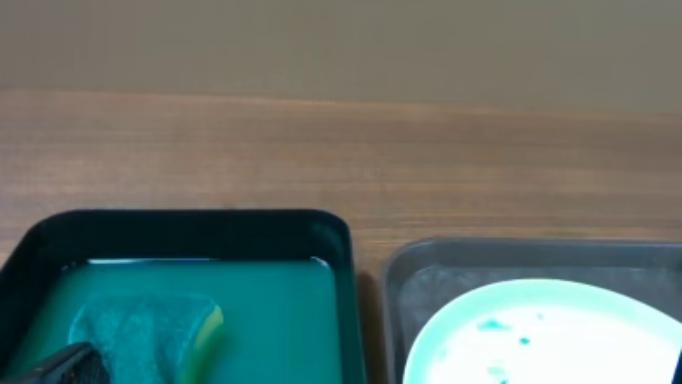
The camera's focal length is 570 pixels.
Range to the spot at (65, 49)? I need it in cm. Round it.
57 cm

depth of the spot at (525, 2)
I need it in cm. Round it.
55 cm

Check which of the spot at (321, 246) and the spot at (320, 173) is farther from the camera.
The spot at (320, 173)

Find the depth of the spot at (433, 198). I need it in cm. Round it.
45 cm

